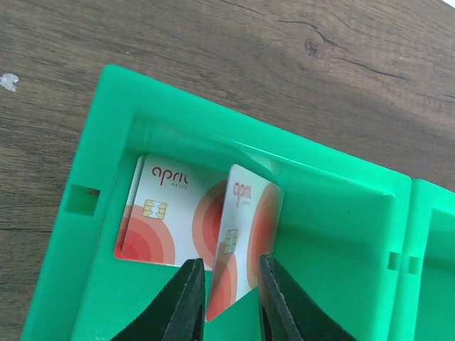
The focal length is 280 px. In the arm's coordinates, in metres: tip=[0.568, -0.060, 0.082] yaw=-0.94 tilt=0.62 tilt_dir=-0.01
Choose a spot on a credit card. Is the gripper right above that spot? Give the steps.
Credit card: pixel (247, 234)
Spot straight below the gripper: (189, 243)
Gap right in the image ≈ 0.017 m
Gap up in the image ≈ 0.008 m
Image right, in the arm's axes = (cos(yaw), sin(yaw)) = (cos(-0.94), sin(-0.94)) = (0.590, -0.808)
Image up, in the arm's axes = (-sin(yaw), cos(yaw)) = (0.808, 0.590)
Move = gap right × image right + gap up × image up = 0.017 × (0.590, -0.808) + 0.008 × (0.808, 0.590) = (0.016, -0.009) m
Target = tip + move = (0.568, -0.060) + (0.016, -0.009) = (0.584, -0.069) m
Length of the move = √(0.016² + (-0.009)²) = 0.018 m
Lined up (within 0.02 m)? 0.018 < 0.02, so yes
